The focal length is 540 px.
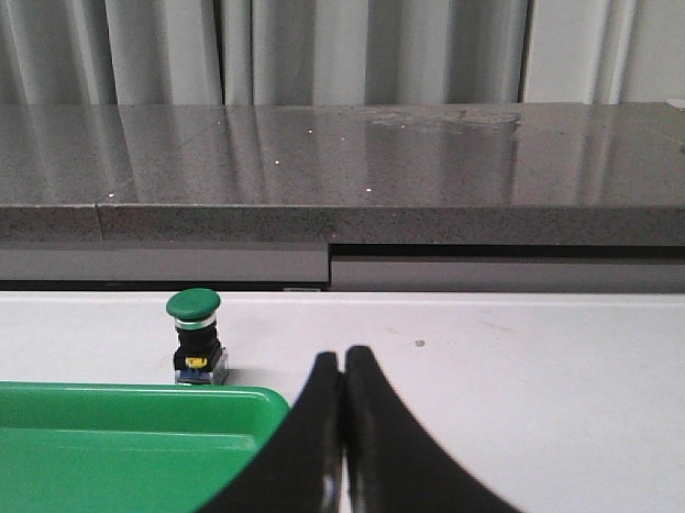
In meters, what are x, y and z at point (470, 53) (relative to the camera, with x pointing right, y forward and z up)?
(0.231, 0.977, 0.368)

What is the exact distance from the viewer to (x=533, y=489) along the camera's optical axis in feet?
1.098

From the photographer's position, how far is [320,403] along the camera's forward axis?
0.292 ft

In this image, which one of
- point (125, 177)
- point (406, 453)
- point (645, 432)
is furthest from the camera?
point (125, 177)

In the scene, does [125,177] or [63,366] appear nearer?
[63,366]

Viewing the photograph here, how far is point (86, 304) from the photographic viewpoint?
544 mm

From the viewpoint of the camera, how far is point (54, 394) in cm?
37.9

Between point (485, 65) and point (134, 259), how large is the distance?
73.1 cm

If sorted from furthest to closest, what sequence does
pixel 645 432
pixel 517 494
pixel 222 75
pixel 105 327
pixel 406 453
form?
pixel 222 75
pixel 105 327
pixel 645 432
pixel 517 494
pixel 406 453

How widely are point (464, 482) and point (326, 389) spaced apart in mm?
32

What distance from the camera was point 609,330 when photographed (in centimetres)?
49.3

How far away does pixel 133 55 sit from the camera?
0.966 meters

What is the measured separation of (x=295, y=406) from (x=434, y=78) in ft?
3.164

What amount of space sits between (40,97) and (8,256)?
578 millimetres

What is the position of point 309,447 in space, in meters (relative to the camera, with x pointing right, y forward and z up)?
(-0.005, 0.077, -0.027)

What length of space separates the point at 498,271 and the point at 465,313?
6.4 cm

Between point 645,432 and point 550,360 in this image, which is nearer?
point 645,432

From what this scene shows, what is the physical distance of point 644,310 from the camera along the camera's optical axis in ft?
1.720

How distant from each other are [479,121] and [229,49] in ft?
1.480

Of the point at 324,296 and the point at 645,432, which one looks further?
the point at 324,296

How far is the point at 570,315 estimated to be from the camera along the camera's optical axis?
1.688ft

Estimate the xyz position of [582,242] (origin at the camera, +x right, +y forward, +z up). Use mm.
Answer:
(228, 520, 14)

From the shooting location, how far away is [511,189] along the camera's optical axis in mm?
554
